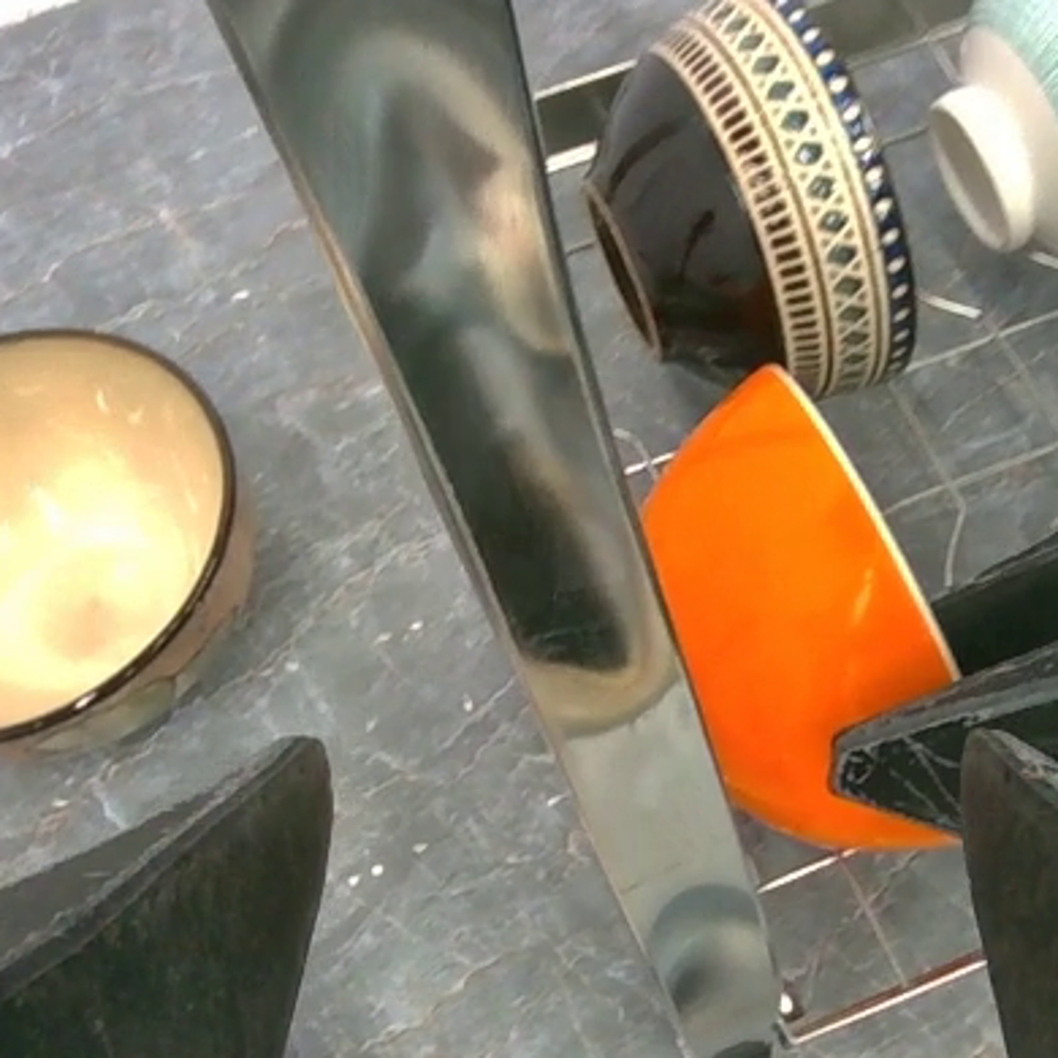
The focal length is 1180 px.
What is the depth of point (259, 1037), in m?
0.120
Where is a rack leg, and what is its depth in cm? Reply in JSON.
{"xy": [533, 478], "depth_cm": 12.1}
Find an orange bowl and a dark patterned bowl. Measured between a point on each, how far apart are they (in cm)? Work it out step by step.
Orange bowl: pixel (790, 641), depth: about 22.2 cm
Dark patterned bowl: pixel (763, 139), depth: about 27.0 cm
Difference across the image: about 11.5 cm
Depth difference = 27.0 - 22.2 = 4.8 cm
Total distance = sqrt(difference across the image^2 + depth difference^2) = sqrt(11.5^2 + 4.8^2) = 12.5 cm
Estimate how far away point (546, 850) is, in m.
0.342
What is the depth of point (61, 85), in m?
0.478
